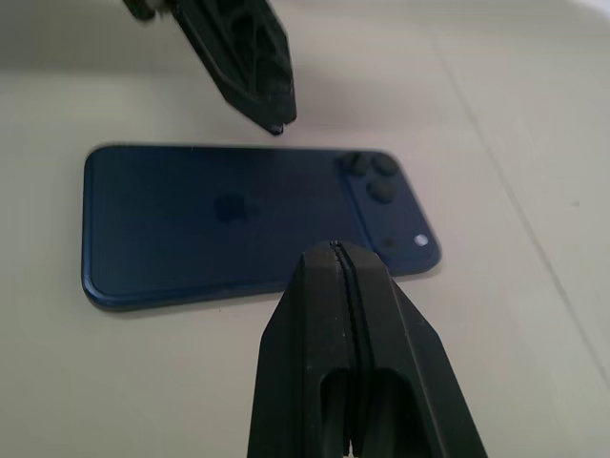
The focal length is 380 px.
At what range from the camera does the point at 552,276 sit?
0.22 m

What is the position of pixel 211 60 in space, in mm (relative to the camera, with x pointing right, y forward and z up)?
(-34, 144, 65)

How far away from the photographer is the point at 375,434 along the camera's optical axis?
0.06 m

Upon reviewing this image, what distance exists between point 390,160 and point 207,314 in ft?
0.44

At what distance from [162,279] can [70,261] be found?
3.6cm

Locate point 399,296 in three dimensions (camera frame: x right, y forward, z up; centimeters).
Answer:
(1.9, 7.2, -1.3)

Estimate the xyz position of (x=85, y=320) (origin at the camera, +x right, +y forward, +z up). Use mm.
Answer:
(-77, 133, -33)

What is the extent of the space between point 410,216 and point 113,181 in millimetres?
145

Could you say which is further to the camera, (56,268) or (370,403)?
(56,268)

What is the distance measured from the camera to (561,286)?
219mm

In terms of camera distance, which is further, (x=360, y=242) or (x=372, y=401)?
(x=360, y=242)

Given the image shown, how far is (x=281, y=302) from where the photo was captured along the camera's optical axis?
0.244 ft

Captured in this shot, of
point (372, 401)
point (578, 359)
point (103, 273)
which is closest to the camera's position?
point (372, 401)

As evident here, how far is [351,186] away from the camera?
201 millimetres

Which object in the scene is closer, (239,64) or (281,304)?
(281,304)

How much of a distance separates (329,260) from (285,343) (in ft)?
0.07

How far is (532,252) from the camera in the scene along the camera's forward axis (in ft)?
0.75

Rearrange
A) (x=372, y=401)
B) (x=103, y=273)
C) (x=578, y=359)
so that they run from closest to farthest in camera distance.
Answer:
(x=372, y=401)
(x=103, y=273)
(x=578, y=359)

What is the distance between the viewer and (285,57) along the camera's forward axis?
15.2 centimetres

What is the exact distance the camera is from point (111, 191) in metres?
0.16

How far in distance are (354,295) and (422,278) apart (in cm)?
13.5

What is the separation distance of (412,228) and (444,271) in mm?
29

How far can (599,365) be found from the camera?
0.637 ft
